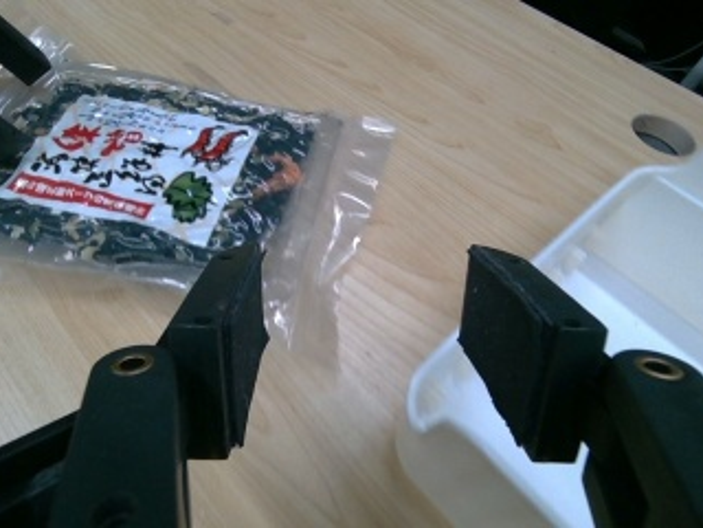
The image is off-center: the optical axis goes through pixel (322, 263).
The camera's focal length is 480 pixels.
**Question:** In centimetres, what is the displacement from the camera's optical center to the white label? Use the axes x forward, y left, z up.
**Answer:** (26.4, 10.2, 5.5)

